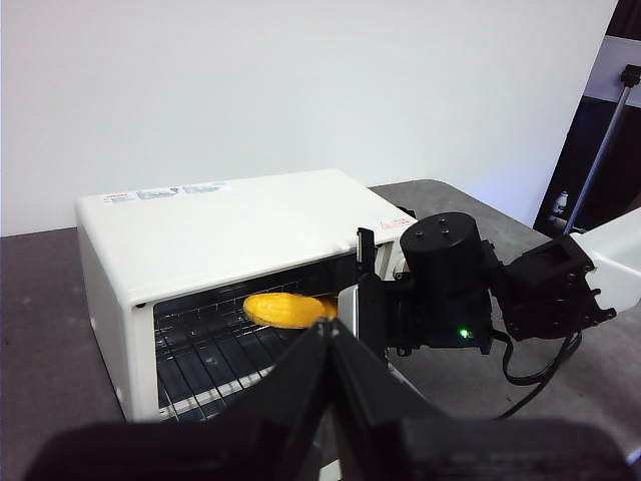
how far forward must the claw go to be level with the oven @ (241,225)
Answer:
Roughly 35.8 cm ahead of the tips.
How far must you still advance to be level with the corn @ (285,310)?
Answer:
29.9 cm along the approach axis.
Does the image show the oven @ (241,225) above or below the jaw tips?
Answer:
In the image, the oven @ (241,225) is above the jaw tips.
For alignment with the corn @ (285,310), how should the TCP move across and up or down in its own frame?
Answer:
Shift 4.3 cm to the left and 15.4 cm down.
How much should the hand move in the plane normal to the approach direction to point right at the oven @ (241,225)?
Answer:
In gripper coordinates, pointing the fingers straight at the oven @ (241,225) calls for a shift of 9.4 cm to the left and 8.5 cm down.
